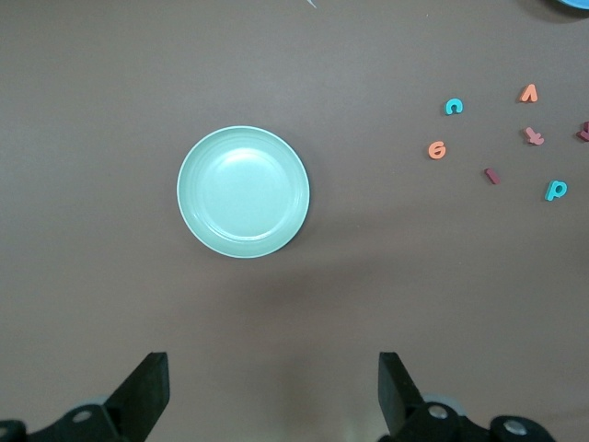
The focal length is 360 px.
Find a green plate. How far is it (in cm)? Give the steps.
Pixel: (242, 179)
Edge pixels: (196, 145), (290, 238)
Apparent size = sqrt((290 - 196)**2 + (238 - 145)**2) = 132 px
Actual size ~ 19.6 cm
Depth = focal length * actual size / apparent size = 360 * 19.6 / 132 = 53.5 cm
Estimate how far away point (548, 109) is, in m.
0.53
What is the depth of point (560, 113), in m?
0.53
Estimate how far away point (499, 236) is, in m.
0.57
